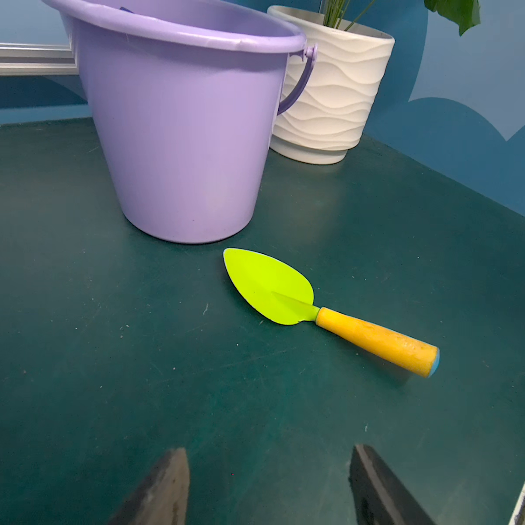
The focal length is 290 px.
**Question:** In a horizontally flipped, selfie-style version of this photo, is the lilac bucket @ <183, 64> on the right or left?
**Answer:** Right.

**Question:** In a selfie-style mirrored version of this photo, is the lilac bucket @ <183, 64> on the right side?
**Answer:** Yes.

